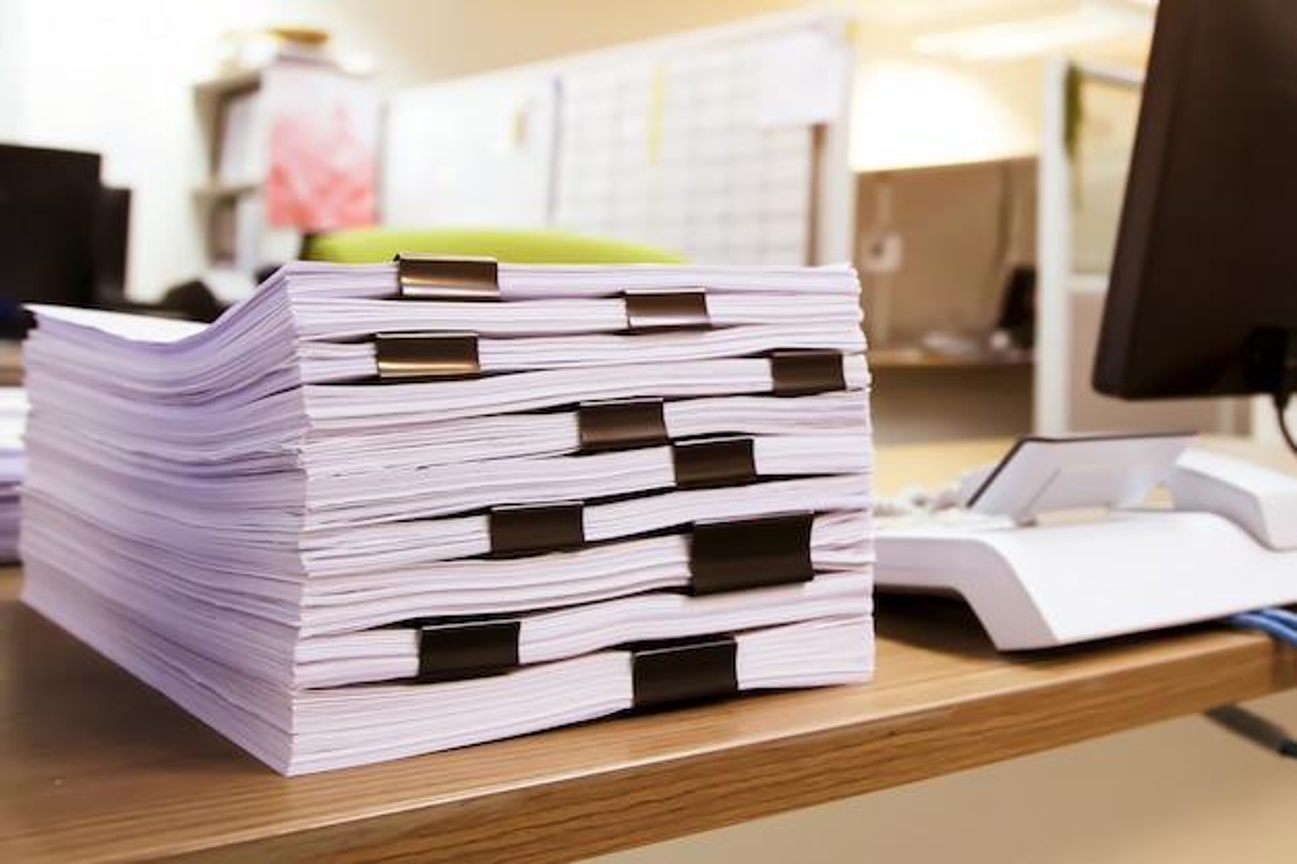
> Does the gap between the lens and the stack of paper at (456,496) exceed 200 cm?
no
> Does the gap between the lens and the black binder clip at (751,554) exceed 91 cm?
no
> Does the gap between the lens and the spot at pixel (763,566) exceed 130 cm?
no
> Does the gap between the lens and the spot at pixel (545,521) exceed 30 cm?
yes
